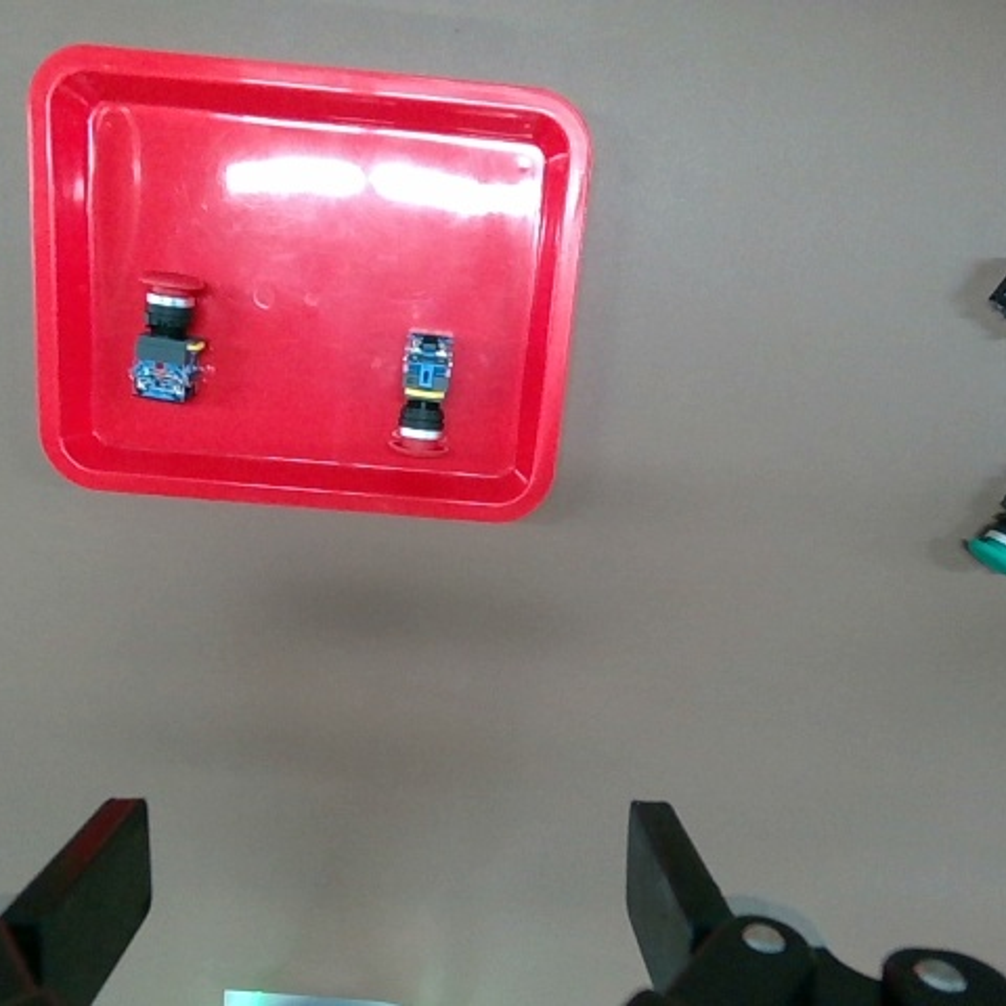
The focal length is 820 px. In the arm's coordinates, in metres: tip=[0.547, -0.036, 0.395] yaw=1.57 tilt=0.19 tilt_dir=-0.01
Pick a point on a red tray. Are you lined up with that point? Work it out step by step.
Red tray: pixel (313, 275)
Where the gripper would land: (426, 450)
Error right in the picture ≈ -0.070 m
Error up in the picture ≈ 0.110 m
Picture right, in the arm's axes = (cos(yaw), sin(yaw)) = (cos(1.57), sin(1.57)) = (0.001, 1.000)
Picture up, in the arm's axes = (-sin(yaw), cos(yaw)) = (-1.000, 0.001)
Move = error right × picture right + error up × picture up = -0.070 × (0.001, 1.000) + 0.110 × (-1.000, 0.001) = (-0.110, -0.070) m
New position = tip + move = (0.547, -0.036) + (-0.110, -0.070) = (0.437, -0.106) m
Length of the move = √((-0.110)² + (-0.070)²) = 0.130 m
Lined up (within 0.02 m)? 0.130 ≥ 0.02, so no
